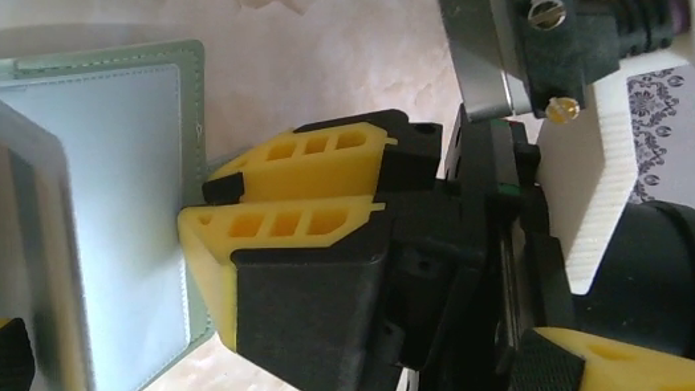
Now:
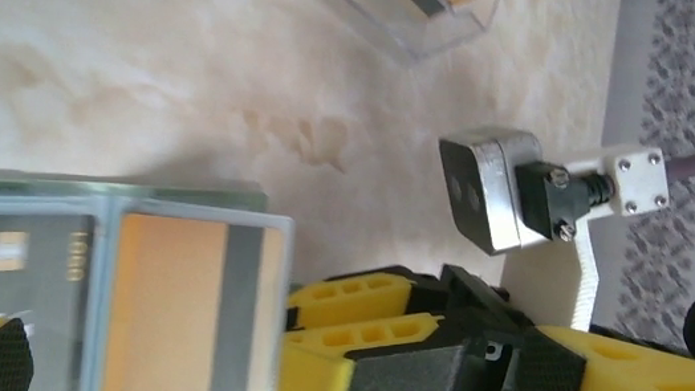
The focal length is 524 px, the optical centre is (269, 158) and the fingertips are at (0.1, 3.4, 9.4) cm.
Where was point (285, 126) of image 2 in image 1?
out of view
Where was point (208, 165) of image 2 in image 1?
[81, 22]
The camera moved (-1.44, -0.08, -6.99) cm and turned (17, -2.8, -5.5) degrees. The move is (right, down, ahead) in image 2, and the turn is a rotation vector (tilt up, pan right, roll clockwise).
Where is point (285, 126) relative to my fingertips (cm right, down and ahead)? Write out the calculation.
Same point in image 1: out of view, so can't triangulate
Depth by eye ≈ 24.0 cm
Right of the camera = (x − centre x) × depth / focal length = (285 − 269) × 24.0 / 524 = 0.7 cm
Down from the camera = (y − centre y) × depth / focal length = (126 − 158) × 24.0 / 524 = -1.5 cm
Offset = (right, down, depth) − fingertips = (0.7, -1.5, 24.0) − (0.1, 3.4, 9.4) = (0.6, -4.9, 14.6) cm
Between the fingers? no
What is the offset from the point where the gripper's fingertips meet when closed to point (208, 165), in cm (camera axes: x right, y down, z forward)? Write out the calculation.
Same point in image 1: (81, 22)
Lens distortion: small
With the camera's turn undone = (81, 22) rotated by (-17, 2.8, 5.5) degrees = (121, 166)
Disparity in x = 121 − 208 = -87 px
Pixels from centre = 121 − 269 = -148 px
Depth = (focal length × move right − pixels from centre × move ahead) / disparity = (524 × (-1.44) − (-148) × (-6.99)) / (-87) = (-754.56 − 1034.52) / (-87) = -1789.08 / (-87) = 20.6 cm
Right of the camera = (x − centre x) × depth / focal length = (208 − 269) × 20.6 / 524 = -2.4 cm
Down from the camera = (y − centre y) × depth / focal length = (165 − 158) × 20.6 / 524 = 0.3 cm
Offset = (right, down, depth) − fingertips = (-2.4, 0.3, 20.6) − (0.1, 3.4, 9.4) = (-2.5, -3.1, 11.2) cm
Between the fingers? no
